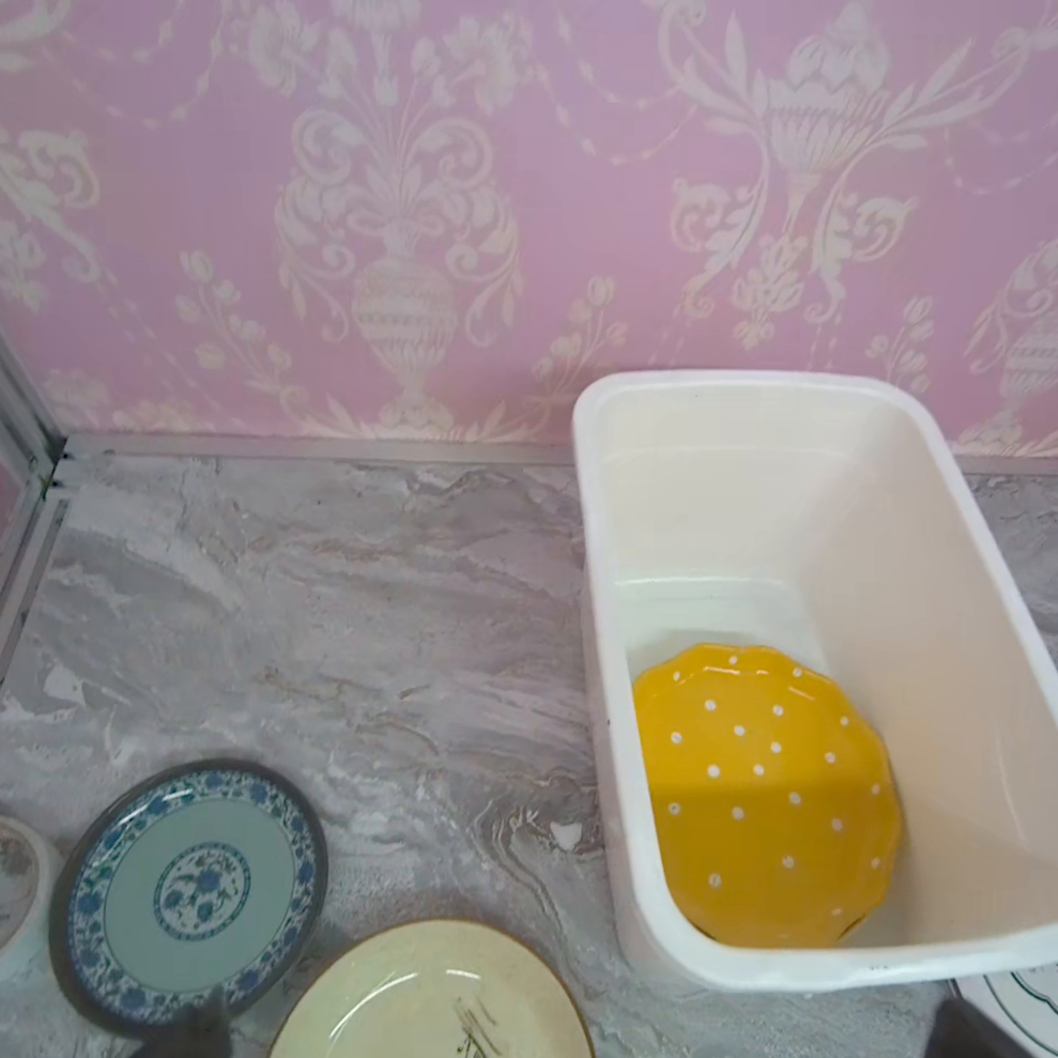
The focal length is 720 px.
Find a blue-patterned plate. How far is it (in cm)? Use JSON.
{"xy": [189, 889], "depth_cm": 43.8}
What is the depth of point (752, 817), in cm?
46.6
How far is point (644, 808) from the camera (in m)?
0.31
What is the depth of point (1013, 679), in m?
0.38
